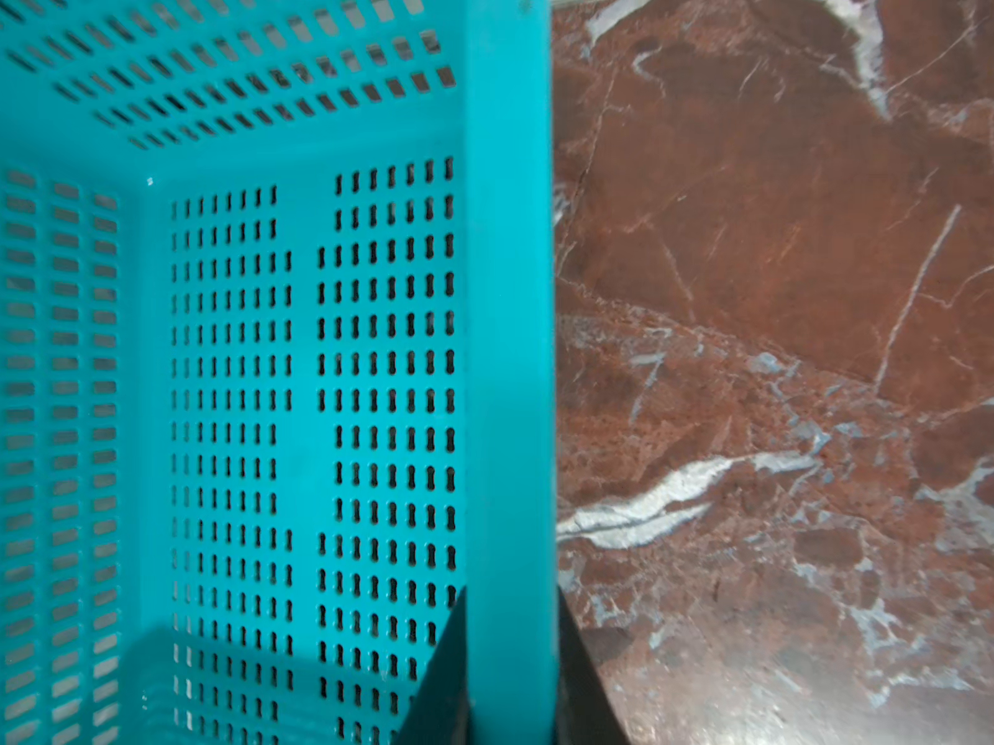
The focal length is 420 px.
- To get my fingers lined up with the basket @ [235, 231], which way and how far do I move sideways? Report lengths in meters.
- left 0.121 m
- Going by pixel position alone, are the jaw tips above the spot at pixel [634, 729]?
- yes
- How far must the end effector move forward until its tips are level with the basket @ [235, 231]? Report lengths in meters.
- about 0.133 m
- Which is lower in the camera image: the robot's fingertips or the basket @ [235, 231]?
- the robot's fingertips
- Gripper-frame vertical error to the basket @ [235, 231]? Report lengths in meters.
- up 0.056 m
